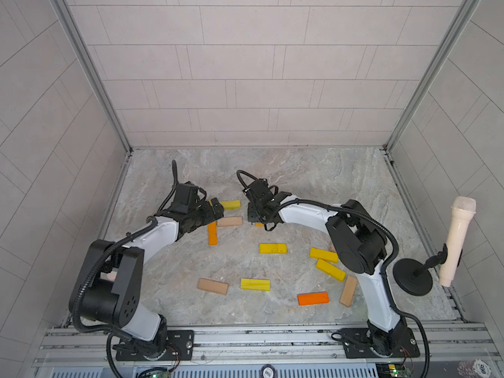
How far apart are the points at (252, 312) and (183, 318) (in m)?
0.199
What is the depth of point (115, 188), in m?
1.143
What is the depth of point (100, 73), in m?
0.975
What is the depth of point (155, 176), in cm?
112.4
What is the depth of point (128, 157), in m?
1.234
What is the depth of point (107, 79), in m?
0.994
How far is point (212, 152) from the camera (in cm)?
121.4
